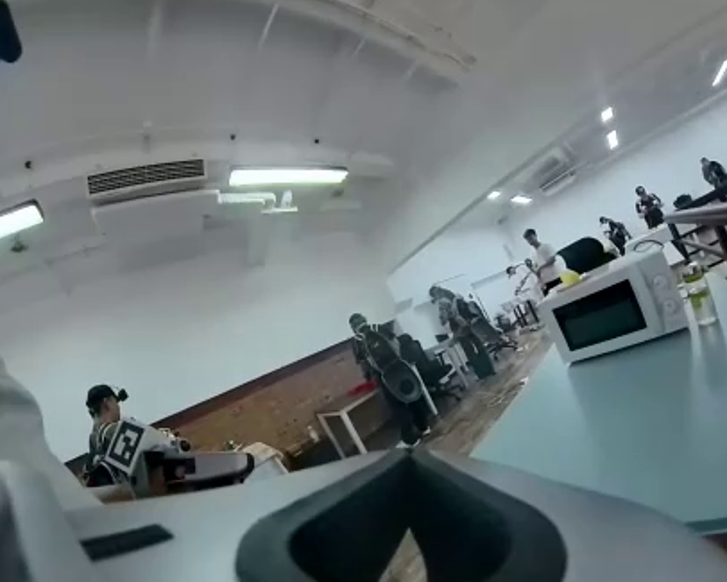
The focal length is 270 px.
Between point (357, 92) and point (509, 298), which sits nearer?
point (357, 92)

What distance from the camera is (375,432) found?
3.214 m

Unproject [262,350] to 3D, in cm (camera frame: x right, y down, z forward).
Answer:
(-115.5, 64.9, 301.8)

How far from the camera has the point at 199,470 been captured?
0.810 feet

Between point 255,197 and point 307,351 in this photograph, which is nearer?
point 255,197

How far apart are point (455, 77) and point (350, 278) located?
2.853m

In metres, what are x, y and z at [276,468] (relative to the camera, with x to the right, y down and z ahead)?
(-0.828, 1.540, 2.136)

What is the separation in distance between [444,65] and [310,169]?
1702 mm

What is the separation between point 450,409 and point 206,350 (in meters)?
2.823

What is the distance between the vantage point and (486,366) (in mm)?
3369

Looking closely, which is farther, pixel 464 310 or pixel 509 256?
pixel 509 256

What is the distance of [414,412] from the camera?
267.1cm

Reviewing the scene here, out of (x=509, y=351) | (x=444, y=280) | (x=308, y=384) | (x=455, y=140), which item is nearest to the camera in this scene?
(x=455, y=140)

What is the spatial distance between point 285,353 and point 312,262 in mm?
1308

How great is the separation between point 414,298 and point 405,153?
85.04 inches

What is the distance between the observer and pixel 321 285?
12.143 feet

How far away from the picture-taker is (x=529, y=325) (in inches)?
183.77

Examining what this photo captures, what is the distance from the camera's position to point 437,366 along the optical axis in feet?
11.335

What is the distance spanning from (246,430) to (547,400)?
295.8cm

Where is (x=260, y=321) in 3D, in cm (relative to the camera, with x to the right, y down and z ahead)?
(-120.5, 34.1, 314.4)

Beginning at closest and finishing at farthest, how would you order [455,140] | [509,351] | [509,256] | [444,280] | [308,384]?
[455,140]
[308,384]
[509,351]
[444,280]
[509,256]

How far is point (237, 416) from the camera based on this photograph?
2686mm

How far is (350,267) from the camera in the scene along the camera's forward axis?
13.226 feet
